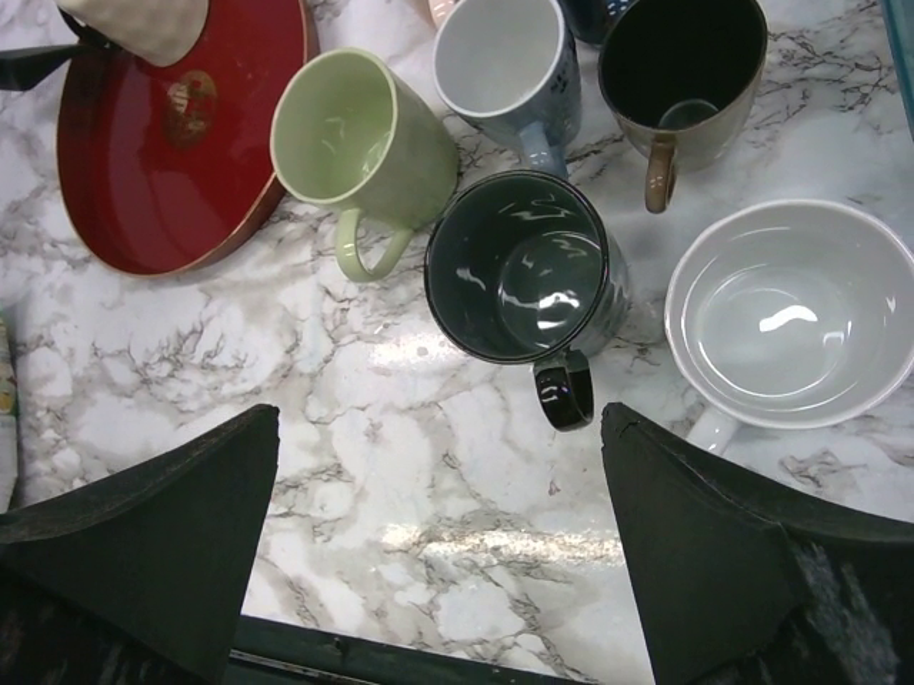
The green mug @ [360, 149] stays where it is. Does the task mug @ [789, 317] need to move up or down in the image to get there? Up.
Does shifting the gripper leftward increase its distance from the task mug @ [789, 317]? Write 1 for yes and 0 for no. 1
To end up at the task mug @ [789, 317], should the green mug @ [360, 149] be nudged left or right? Right.
